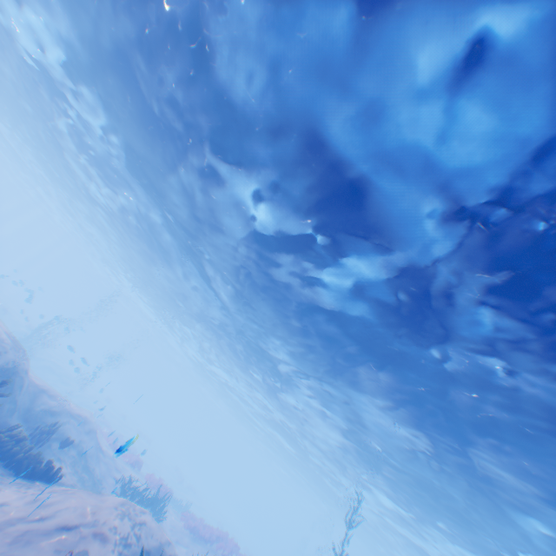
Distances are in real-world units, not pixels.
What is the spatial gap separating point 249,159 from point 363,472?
1036 inches

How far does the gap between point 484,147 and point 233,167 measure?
8209 millimetres

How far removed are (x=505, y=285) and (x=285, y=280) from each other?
8437mm

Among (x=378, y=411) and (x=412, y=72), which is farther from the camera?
(x=378, y=411)

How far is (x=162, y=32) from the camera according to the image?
927 cm

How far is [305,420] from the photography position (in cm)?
2588

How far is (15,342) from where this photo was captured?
11.4m

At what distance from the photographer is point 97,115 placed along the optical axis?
15969mm

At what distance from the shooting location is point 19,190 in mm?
64688

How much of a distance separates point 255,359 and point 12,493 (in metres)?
17.9

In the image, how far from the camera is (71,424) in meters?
13.4

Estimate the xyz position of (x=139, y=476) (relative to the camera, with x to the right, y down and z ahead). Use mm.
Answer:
(-9797, 14036, 19656)

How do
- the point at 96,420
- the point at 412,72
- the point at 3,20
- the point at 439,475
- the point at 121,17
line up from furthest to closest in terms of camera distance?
1. the point at 96,420
2. the point at 3,20
3. the point at 439,475
4. the point at 121,17
5. the point at 412,72

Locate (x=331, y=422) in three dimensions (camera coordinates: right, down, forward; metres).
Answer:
(4.14, 11.19, 21.52)

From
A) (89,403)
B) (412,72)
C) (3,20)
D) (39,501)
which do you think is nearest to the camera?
(412,72)

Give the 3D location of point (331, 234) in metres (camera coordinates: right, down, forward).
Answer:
(1.88, -1.51, 9.79)

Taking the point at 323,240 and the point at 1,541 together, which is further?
the point at 323,240

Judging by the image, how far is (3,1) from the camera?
15.0 meters

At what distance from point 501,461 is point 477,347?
253 inches

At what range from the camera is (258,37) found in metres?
7.29

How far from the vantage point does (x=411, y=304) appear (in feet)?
30.6

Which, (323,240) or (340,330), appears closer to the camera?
(323,240)

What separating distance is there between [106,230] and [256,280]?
25325 mm
